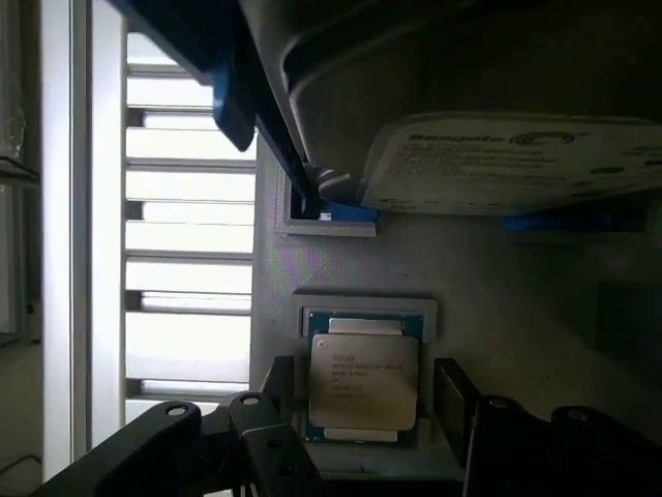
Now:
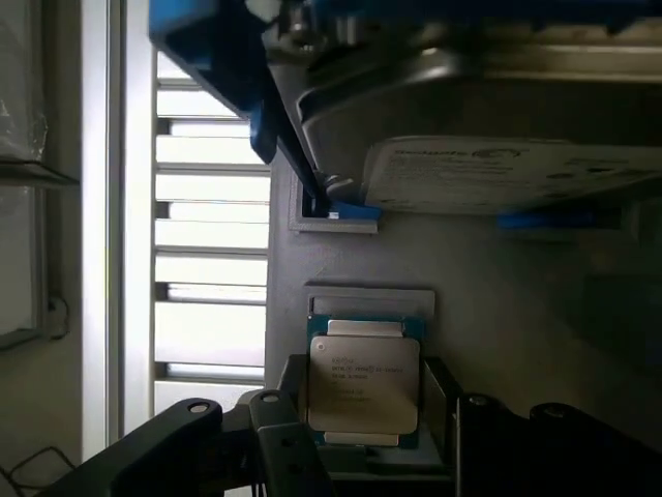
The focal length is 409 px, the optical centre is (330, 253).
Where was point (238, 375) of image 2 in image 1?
[218, 391]
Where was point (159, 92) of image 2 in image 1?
[130, 80]
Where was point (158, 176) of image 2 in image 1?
[129, 173]
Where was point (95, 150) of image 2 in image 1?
[58, 143]
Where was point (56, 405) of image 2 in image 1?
[36, 411]
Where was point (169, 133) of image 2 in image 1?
[141, 125]
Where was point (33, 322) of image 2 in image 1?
[11, 326]
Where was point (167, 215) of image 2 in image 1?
[140, 216]
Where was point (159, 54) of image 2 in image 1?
[130, 36]
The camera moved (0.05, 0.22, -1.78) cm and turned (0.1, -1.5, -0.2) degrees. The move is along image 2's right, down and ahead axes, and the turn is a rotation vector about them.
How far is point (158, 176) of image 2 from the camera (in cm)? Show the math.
Match in image 1: (129, 173)
Lens distortion: small
Corrected for the turn = (129, 173) rotated by (-0.1, 1.5, 0.2) degrees = (142, 174)
Shift in x = 142 - 158 = -16 px
Pixels from centre = 142 - 330 = -188 px
Depth = (focal length * move right - pixels from centre * move ahead) / shift = (409 * 0.05 - (-188) * (-1.78)) / (-16) = (20.45 - 334.64) / (-16) = -314.19 / (-16) = 19.6 cm
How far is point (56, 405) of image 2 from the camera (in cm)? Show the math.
Match in image 1: (36, 411)
Lens distortion: small
Corrected for the turn = (36, 411) rotated by (-0.1, 1.5, 0.2) degrees = (51, 408)
Shift in x = 51 - 56 = -5 px, too small to triangulate
Estimated depth ~ 107.6 cm
